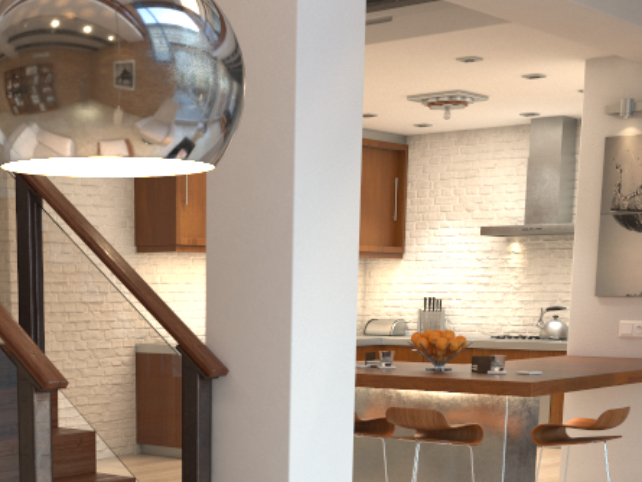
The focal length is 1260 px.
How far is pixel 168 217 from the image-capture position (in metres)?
10.2

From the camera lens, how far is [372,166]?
41.1ft

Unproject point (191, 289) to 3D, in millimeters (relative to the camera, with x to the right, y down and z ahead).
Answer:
(-1104, 395, 10969)

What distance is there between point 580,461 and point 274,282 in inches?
173

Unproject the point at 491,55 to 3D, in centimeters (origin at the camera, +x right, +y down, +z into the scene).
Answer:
(105, -112, 871)

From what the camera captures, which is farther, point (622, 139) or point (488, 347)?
point (488, 347)

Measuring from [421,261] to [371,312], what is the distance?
746mm

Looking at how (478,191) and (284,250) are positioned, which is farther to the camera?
(478,191)

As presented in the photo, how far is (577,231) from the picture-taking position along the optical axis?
29.1ft

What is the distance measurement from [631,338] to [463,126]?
161 inches

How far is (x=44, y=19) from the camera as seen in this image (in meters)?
1.38

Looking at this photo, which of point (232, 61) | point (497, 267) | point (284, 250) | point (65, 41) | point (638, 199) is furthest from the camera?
point (497, 267)

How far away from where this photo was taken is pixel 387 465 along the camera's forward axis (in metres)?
7.17

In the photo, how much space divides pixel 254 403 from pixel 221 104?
3.72 metres

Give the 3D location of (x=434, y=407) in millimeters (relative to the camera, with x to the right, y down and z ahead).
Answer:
(631, 901, 7012)

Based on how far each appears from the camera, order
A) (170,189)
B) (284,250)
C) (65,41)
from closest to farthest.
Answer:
1. (65,41)
2. (284,250)
3. (170,189)

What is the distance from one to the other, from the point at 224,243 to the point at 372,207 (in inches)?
291

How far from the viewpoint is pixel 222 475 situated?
517cm

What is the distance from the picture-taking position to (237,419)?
5.13 metres

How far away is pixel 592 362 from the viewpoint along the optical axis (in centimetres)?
796

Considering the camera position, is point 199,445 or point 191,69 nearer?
point 191,69

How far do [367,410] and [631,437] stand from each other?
7.29 feet

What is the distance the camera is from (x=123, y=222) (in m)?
10.3
